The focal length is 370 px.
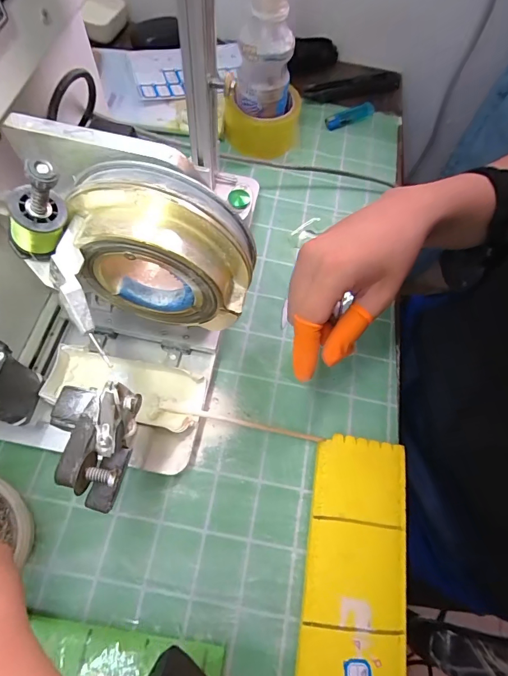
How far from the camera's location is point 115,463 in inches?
9.06

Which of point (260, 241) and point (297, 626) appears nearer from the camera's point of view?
point (297, 626)

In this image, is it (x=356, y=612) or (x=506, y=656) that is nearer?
(x=356, y=612)

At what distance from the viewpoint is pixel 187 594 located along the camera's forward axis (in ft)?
0.944

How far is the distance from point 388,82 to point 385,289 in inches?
18.81

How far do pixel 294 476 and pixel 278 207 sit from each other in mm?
319

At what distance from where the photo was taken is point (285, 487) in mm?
327

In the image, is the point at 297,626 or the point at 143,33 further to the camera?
the point at 143,33

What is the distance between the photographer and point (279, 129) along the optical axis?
471 mm

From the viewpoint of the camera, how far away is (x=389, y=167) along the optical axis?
1.657 ft

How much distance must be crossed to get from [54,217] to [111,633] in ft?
0.964

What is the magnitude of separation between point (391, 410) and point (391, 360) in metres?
0.053

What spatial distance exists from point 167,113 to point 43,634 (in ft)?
1.832

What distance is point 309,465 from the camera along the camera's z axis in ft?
1.105

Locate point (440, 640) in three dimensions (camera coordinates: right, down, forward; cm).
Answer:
(17.1, 27.8, 33.2)

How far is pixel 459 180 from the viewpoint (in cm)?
33.1

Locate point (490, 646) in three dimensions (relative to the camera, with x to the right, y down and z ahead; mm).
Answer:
(211, 274, 322)

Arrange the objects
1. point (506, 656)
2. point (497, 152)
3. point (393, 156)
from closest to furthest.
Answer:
point (506, 656) → point (393, 156) → point (497, 152)

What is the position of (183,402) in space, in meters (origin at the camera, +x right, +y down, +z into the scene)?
(-0.063, 0.058, 0.330)

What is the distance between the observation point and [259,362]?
14.89 inches

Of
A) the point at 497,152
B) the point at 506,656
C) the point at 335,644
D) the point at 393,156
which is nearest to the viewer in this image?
the point at 335,644

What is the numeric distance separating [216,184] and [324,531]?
0.385 m

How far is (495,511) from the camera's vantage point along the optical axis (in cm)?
27.0
